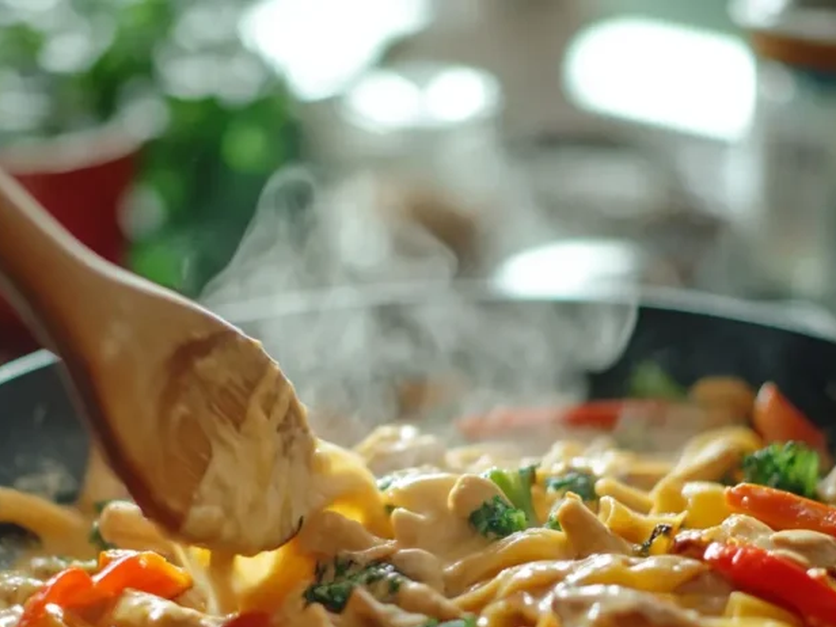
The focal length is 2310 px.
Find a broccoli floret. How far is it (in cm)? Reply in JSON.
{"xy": [348, 580], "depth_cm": 51.5}
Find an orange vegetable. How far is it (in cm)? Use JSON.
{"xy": [829, 615], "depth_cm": 48.5}
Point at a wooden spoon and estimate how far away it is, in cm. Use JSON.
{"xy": [149, 375], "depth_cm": 51.0}
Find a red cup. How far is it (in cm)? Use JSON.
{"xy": [72, 200], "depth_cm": 75.0}
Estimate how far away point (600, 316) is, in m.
0.621
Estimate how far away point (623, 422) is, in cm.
62.3
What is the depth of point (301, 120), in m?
0.843
